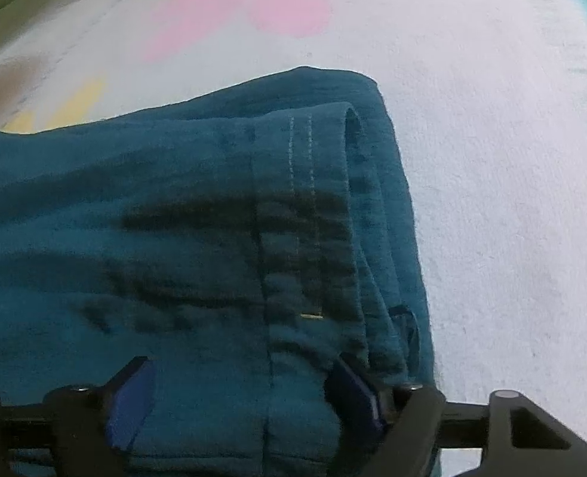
### Depth estimate for the point at column 165, row 2, please. (in mm)
approx. 403 mm

### Depth estimate for the point at column 116, row 279, please. (in mm)
approx. 129 mm

### Depth estimate for the point at column 2, row 77, please. (in mm)
approx. 411 mm

### Depth estimate for the point at column 170, row 217, please. (in mm)
approx. 131 mm

### Depth estimate for the point at column 565, row 377, please. (in mm)
approx. 113 mm

### Depth estimate for the point at column 426, row 76, please. (in mm)
approx. 217 mm

### Find the distance between the point at column 553, row 217 and the camera. (in mm)
approx. 148 mm

